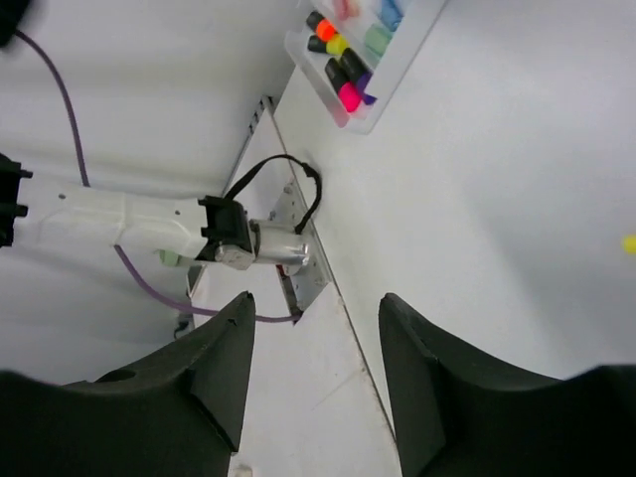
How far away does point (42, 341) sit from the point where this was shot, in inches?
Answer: It's about 48.1 inches away.
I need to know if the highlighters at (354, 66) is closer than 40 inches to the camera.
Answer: yes
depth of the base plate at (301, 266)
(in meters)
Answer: Depth: 0.590 meters.
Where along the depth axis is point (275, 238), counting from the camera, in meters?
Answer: Its depth is about 0.562 meters.
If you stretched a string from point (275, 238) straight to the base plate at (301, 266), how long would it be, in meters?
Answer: About 0.062 meters.
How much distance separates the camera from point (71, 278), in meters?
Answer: That's 1.060 meters.
